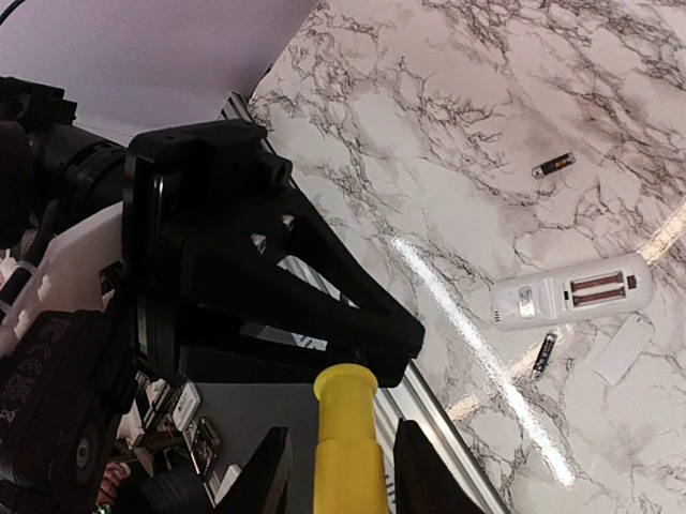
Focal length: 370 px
Question: Compare the spot at pixel (222,458) with the marble table at (429,129): which one is closer to the camera?
Answer: marble table at (429,129)

Question: What depth would a depth sensor at the camera report for the remote control at (568,295) (mm)? Just the number.
Answer: 254

Question: depth from camera for the spot at pixel (83,17)
In mm, please. Just the number.
Answer: 414

Question: What's nearer the camera in this picture, the spot at pixel (105,131) or the yellow screwdriver at (349,423)?
Answer: yellow screwdriver at (349,423)

